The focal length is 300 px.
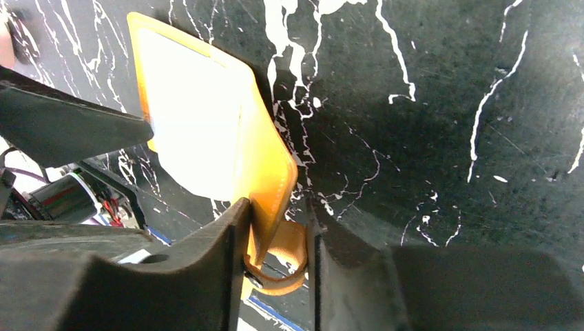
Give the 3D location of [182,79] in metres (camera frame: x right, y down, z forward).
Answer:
(-0.064, -0.051, 0.172)

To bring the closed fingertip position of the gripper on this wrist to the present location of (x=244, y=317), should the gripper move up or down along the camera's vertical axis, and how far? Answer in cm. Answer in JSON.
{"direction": "down", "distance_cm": 14.2}

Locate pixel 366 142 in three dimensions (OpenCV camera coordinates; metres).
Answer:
(0.033, -0.012, 0.134)

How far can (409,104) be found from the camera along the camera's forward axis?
115mm

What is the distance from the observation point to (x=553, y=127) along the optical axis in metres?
0.093

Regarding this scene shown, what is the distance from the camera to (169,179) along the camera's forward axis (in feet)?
0.866

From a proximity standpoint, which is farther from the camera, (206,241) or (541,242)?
(541,242)

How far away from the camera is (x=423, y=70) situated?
0.349 ft

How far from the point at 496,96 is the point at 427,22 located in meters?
0.033

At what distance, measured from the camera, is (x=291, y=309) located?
0.256 metres

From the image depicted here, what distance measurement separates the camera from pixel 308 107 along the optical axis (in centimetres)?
14.3

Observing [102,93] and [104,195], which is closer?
[102,93]

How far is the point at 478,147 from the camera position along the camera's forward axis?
0.108 meters

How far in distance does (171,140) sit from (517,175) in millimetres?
187

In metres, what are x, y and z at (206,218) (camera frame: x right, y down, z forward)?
(-0.075, 0.043, 0.260)

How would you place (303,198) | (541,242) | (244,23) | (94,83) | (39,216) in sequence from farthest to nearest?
(39,216) > (94,83) > (303,198) > (244,23) > (541,242)

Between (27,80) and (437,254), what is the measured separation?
21.7cm

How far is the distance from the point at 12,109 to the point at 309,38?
0.164 meters

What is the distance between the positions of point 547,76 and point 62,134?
0.233 m

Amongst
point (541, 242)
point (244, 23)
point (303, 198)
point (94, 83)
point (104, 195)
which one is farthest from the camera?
point (104, 195)

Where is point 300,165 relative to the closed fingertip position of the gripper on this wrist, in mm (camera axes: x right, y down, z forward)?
(12, -19, 15)

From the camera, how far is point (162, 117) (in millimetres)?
194

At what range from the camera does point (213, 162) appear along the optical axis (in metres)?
0.187

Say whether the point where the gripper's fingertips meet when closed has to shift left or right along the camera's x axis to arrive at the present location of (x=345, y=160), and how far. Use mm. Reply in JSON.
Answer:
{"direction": "right", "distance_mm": 34}

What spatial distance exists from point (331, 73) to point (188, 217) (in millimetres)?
212

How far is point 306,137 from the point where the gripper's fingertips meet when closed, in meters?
0.037

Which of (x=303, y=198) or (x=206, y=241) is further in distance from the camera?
(x=303, y=198)
